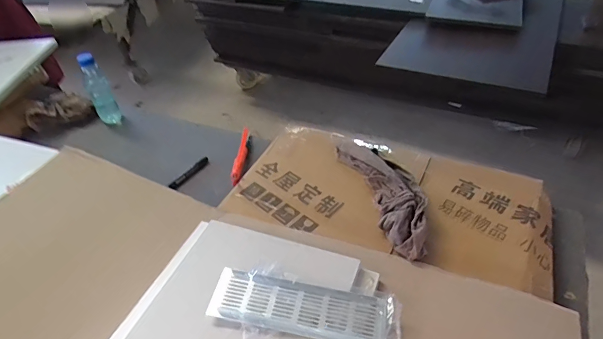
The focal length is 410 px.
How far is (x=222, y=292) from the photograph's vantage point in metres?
0.60

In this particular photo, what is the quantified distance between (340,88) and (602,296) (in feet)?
4.96

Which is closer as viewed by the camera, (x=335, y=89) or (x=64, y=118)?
(x=64, y=118)

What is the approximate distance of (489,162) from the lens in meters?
2.35

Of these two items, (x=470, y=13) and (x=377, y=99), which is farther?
(x=377, y=99)

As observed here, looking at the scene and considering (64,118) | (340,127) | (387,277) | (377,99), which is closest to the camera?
(387,277)

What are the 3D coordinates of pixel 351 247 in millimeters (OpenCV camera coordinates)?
(84, 131, 689)

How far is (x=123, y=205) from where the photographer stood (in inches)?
31.41

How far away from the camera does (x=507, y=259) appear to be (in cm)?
69.4

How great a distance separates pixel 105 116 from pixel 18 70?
1.161ft

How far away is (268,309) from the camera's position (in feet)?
1.89

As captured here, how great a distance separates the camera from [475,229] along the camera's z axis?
733 millimetres

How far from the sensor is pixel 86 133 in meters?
1.19

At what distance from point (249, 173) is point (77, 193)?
1.114ft

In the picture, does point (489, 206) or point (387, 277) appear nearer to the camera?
point (387, 277)

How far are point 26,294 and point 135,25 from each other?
7.355ft

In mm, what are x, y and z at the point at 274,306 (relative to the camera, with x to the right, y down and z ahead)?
(-39, 194, 581)

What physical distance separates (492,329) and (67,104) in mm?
1199

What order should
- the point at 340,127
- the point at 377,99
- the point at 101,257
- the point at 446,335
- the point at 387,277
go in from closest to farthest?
1. the point at 446,335
2. the point at 387,277
3. the point at 101,257
4. the point at 377,99
5. the point at 340,127

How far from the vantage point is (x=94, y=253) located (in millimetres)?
747

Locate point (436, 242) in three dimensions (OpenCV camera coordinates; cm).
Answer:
(23.5, 12.7, 71.1)

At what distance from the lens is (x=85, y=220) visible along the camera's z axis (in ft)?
2.55

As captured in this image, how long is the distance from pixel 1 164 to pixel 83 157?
0.21 m
